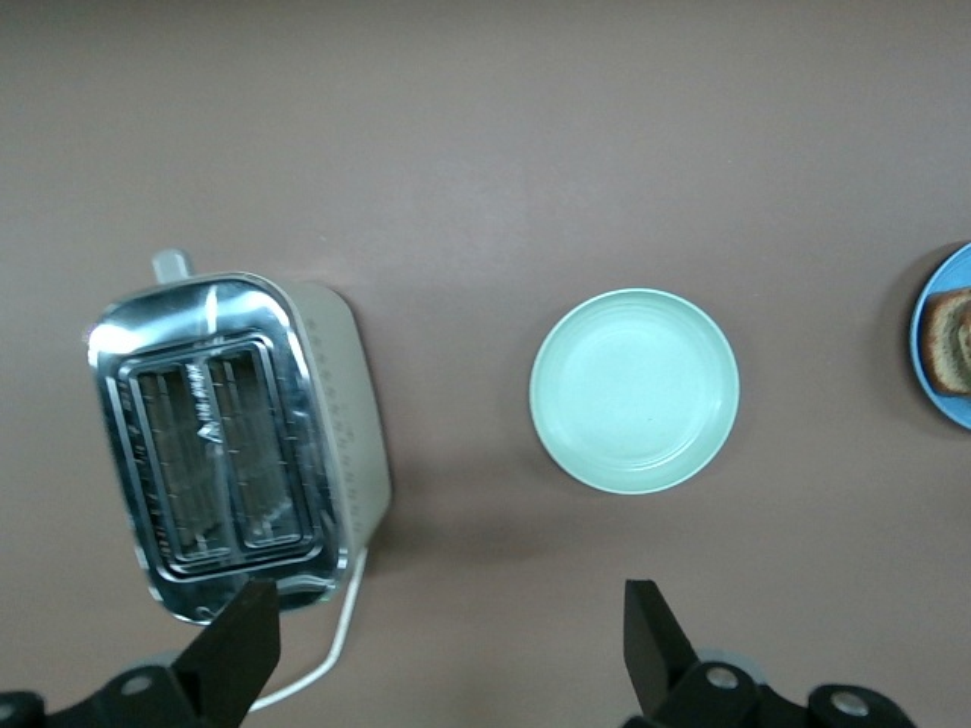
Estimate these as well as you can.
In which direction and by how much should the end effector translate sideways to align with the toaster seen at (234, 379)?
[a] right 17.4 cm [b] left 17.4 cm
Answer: b
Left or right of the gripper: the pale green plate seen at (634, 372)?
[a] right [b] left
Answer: a
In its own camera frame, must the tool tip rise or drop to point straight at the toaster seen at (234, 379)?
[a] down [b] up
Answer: b
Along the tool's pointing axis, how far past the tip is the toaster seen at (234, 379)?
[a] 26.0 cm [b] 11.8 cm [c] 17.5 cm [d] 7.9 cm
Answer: a
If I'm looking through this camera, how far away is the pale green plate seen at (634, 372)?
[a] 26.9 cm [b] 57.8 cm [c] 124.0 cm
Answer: b
